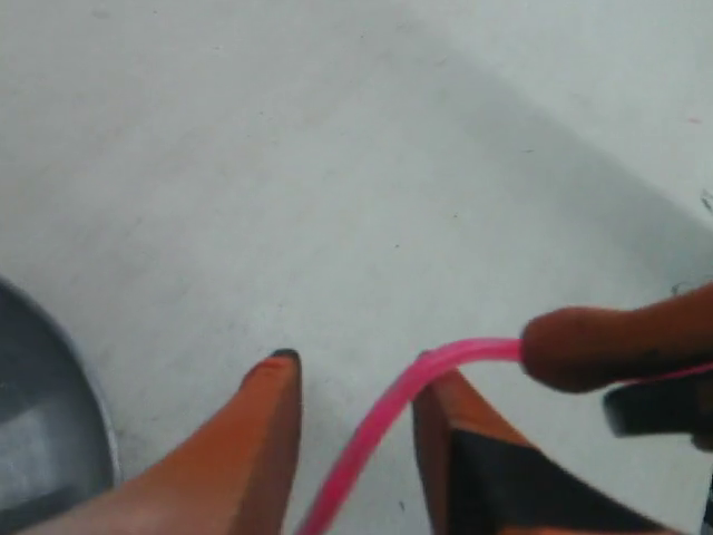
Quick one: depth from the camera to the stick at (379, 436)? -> Depth: 26.5 centimeters.
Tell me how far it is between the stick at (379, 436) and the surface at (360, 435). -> About 1.0 centimeters, straight-line.
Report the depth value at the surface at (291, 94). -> The camera is 33.4 centimeters from the surface at (291, 94).
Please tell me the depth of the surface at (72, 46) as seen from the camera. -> Around 31.9 centimeters.
